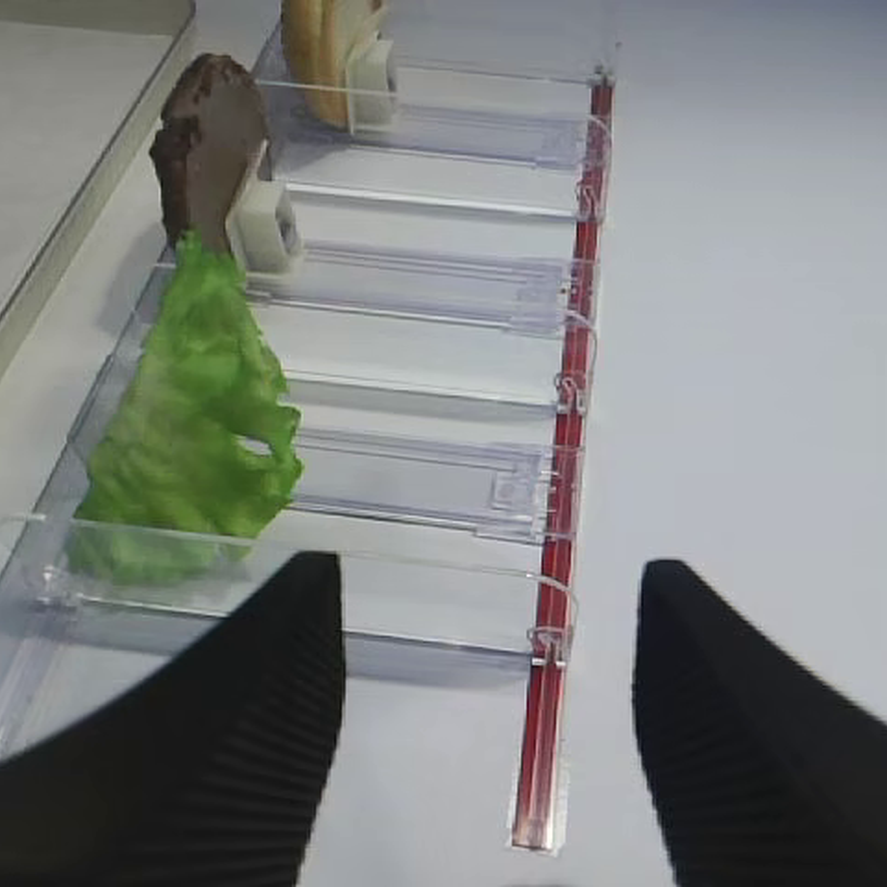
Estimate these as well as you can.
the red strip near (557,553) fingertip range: 20.0 cm
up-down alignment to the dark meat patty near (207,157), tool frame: up 3.4 cm
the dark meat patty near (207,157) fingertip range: 26.4 cm
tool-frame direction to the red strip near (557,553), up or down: down
